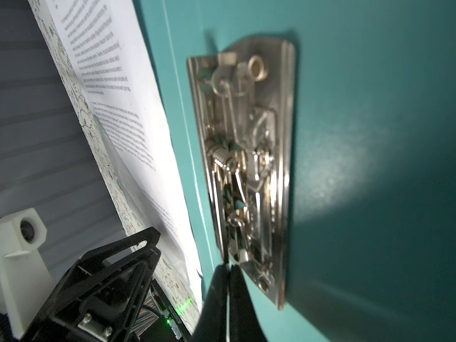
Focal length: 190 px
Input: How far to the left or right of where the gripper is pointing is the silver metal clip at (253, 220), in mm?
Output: right 11
